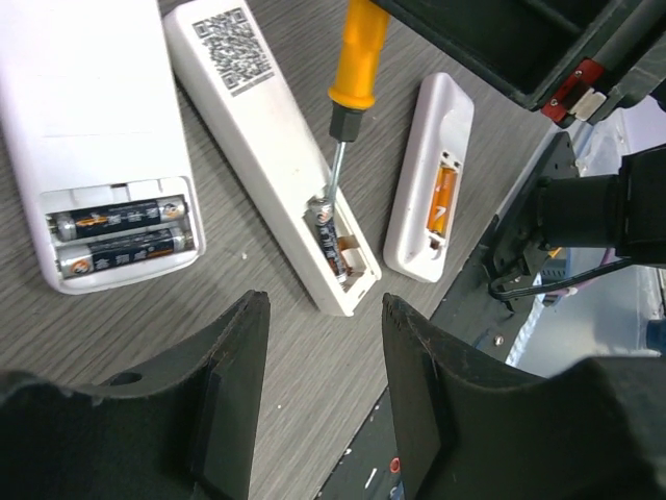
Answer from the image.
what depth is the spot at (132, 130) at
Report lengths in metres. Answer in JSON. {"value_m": 0.139}
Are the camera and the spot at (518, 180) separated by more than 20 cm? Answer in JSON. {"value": true}
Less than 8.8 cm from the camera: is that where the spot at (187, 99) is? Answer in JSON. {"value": false}
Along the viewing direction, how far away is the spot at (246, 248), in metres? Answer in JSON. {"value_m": 0.188}
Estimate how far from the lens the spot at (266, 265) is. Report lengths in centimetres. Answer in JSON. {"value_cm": 19.5}
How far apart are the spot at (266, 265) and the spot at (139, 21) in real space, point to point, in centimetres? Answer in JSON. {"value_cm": 10.8}
